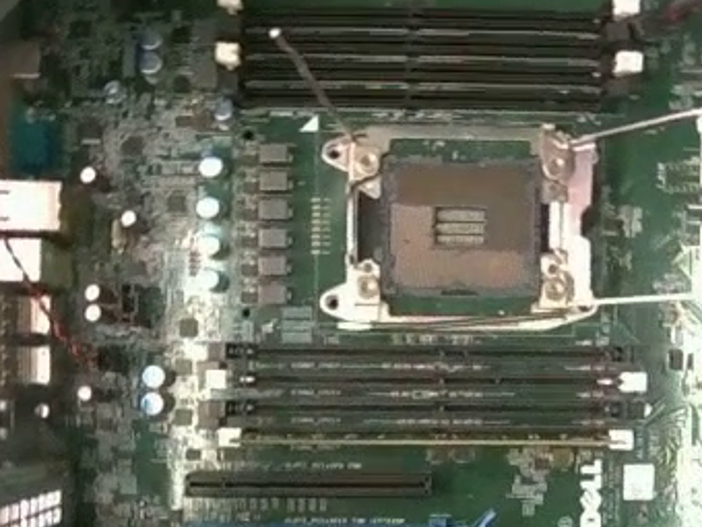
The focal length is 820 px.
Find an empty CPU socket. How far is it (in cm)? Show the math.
Position in the image: (457, 224)
Endpoints: (349, 228), (581, 228)
Size in the image = 581 - 349 = 232 px
Physical size ≈ 8.5 cm
Depth = focal length · physical size / size in the image = 820 · 8.5 / 232 = 30.0 cm
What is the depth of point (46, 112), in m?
0.298
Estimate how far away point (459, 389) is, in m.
0.302
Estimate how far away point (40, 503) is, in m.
0.273
